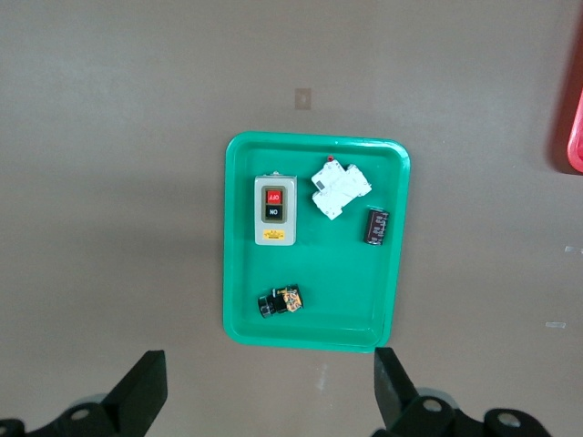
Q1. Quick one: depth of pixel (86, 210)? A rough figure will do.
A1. 55 centimeters.

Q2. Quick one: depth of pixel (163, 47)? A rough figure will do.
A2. 50 centimeters.

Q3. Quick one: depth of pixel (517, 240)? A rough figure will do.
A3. 53 centimeters.

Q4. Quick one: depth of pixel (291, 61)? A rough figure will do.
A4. 49 centimeters.

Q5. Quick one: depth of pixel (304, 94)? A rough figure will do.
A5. 50 centimeters.

